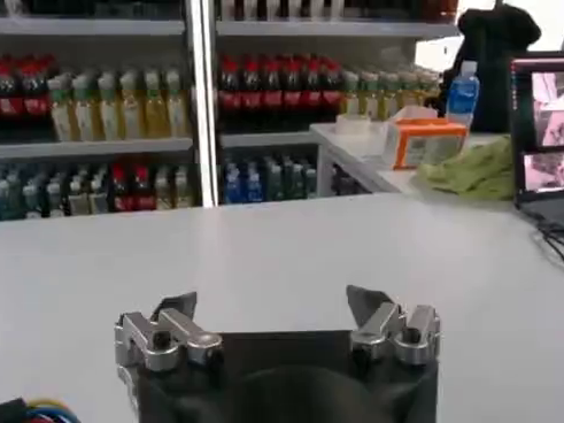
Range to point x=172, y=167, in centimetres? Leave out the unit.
146.8
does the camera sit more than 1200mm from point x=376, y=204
nope
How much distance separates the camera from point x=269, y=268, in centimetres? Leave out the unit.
44.9
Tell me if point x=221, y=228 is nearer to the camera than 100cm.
yep
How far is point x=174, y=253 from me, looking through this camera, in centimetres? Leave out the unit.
46.8
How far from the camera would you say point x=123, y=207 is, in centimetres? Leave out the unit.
130.6
